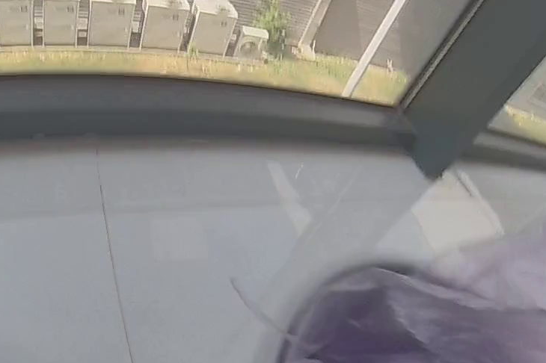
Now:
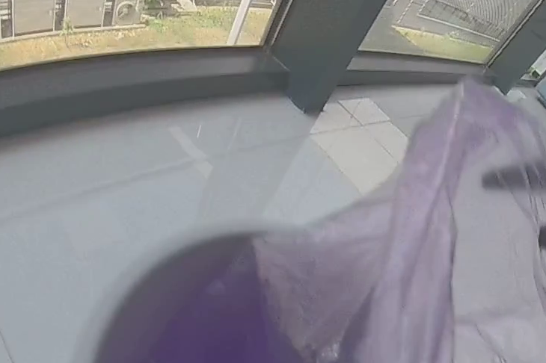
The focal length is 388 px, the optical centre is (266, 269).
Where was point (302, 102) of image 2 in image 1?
[424, 165]
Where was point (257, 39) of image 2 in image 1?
[389, 97]
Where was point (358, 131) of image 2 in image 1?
[469, 202]
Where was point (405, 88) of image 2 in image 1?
[515, 169]
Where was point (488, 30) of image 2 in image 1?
out of view
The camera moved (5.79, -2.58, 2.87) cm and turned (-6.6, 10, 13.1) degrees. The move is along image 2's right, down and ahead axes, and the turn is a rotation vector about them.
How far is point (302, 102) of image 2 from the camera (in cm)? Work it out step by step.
In image 1: (424, 165)
Lens distortion: too large to triangulate
Estimated depth ≈ 76.4 cm
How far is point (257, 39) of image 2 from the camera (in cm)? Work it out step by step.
In image 1: (389, 97)
Lens distortion: too large to triangulate
Estimated depth ≈ 73.9 cm
